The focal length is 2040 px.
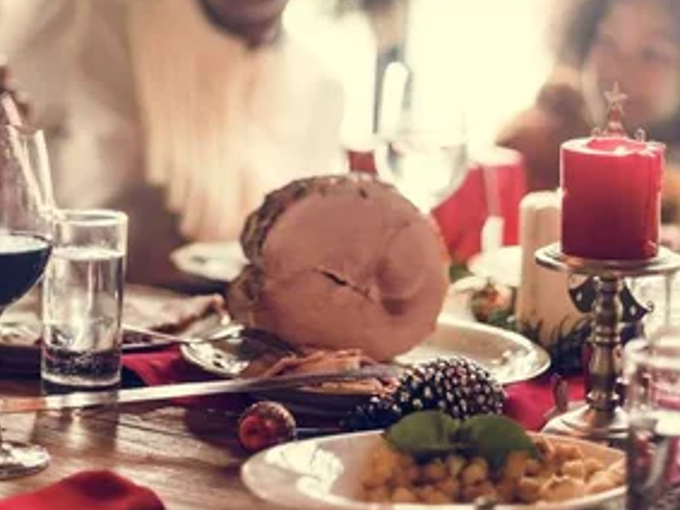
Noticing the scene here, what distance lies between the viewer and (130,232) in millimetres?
3633

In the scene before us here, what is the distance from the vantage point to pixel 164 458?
4.89ft

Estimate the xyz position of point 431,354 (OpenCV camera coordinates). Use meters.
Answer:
(0.08, 0.09, 1.86)

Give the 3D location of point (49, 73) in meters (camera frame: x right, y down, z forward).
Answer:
(-0.53, -0.33, 3.66)

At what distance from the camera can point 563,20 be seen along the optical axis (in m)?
3.60

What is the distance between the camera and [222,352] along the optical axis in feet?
5.82

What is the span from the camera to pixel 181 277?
246 centimetres

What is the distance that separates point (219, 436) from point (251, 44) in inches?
88.8

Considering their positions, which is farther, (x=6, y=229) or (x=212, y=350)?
(x=212, y=350)

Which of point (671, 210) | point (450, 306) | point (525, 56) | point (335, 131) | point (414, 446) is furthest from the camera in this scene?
point (525, 56)

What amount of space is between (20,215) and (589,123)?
225 centimetres

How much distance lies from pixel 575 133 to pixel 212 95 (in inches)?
27.0

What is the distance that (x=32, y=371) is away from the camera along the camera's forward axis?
176cm

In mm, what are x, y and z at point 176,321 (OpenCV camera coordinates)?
(-157, 64, 1954)

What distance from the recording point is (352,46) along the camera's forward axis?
5.38 m

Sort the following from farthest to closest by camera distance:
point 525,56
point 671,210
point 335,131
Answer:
point 525,56 → point 335,131 → point 671,210

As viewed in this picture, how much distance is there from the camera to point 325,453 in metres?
1.33

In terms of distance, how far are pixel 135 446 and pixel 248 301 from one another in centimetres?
28

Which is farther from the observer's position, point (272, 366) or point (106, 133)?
point (106, 133)

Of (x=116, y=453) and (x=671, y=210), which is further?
(x=671, y=210)

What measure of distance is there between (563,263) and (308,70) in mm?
2347

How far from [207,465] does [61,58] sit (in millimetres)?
2292

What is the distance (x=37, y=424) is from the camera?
1580mm
